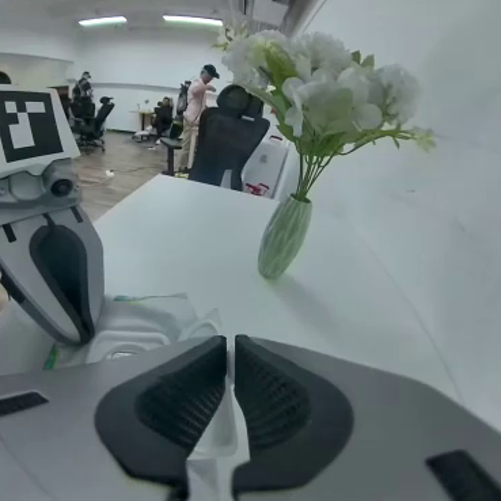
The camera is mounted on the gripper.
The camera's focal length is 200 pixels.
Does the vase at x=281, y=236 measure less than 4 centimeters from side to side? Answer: No.
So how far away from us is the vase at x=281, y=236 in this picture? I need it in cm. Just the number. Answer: 27
